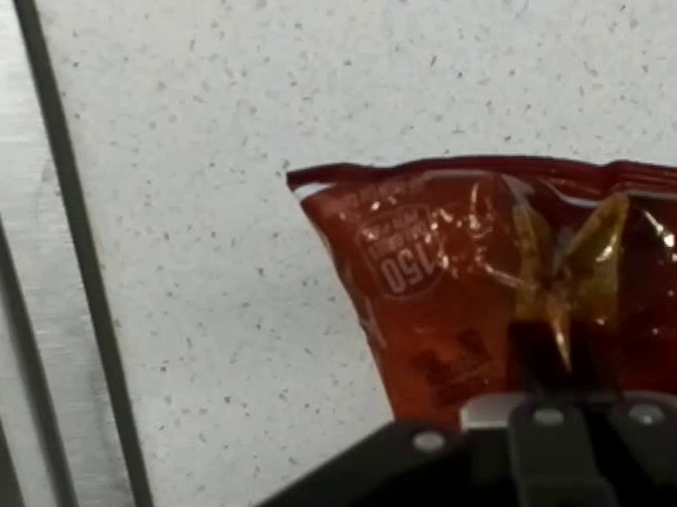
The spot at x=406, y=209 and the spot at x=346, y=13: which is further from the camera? spot at x=346, y=13
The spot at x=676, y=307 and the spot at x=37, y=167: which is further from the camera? spot at x=37, y=167
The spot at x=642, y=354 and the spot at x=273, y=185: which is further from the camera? spot at x=273, y=185
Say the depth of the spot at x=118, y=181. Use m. 0.319
